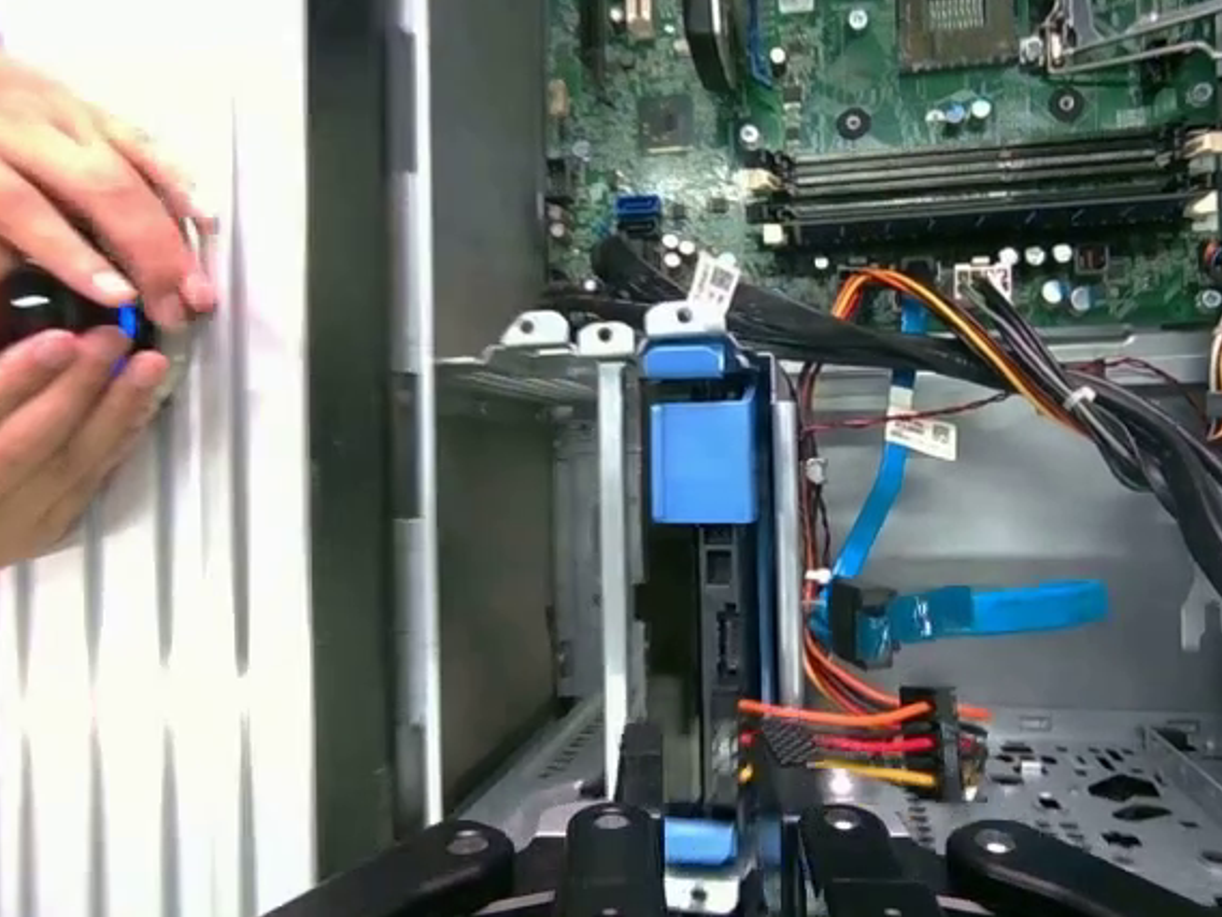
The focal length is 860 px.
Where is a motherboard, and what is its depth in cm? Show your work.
Position in the image: (805, 95)
Edges: (547, 117), (1220, 117)
Apparent size = 1220 - 547 = 673 px
Actual size ≈ 24.4 cm
Depth = focal length · actual size / apparent size = 860 · 24.4 / 673 = 31.2 cm
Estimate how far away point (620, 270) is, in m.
0.28
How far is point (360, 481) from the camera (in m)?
0.18
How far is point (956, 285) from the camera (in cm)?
28.9
